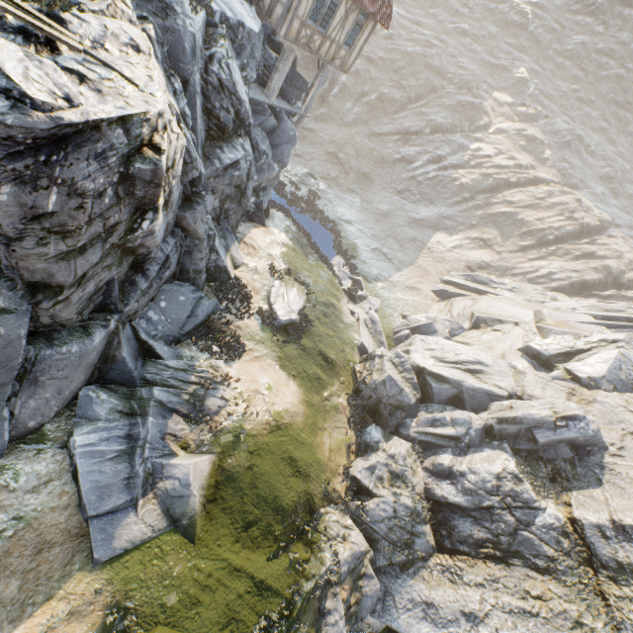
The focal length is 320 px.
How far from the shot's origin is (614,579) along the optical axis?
32.8 ft

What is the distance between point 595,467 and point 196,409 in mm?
15674

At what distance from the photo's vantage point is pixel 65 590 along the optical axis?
21.0 ft

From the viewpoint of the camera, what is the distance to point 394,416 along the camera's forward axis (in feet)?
51.1

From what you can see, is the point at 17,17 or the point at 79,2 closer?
the point at 17,17

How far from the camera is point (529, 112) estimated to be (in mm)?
52781

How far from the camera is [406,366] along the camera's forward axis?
54.9 ft

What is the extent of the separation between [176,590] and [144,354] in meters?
6.14

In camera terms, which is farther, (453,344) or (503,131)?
(503,131)

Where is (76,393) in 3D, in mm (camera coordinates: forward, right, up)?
(7879, -5971, -1908)

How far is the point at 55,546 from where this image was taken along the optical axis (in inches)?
260

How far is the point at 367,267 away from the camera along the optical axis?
88.7 ft

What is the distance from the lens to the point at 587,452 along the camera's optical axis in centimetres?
1316

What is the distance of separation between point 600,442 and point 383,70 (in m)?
48.9

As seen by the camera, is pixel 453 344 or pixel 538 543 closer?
pixel 538 543

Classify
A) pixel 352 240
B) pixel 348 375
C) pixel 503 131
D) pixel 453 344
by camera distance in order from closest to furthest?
pixel 348 375
pixel 453 344
pixel 352 240
pixel 503 131

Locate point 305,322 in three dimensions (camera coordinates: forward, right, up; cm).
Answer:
(1661, -60, -34)

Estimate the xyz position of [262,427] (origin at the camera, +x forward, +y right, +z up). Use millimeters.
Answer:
(11031, -1879, -3878)

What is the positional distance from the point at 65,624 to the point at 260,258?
48.2 ft

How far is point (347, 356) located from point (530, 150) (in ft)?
166

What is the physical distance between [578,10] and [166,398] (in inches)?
4738

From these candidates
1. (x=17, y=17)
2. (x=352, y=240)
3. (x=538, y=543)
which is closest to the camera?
(x=17, y=17)

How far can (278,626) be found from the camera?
838 cm
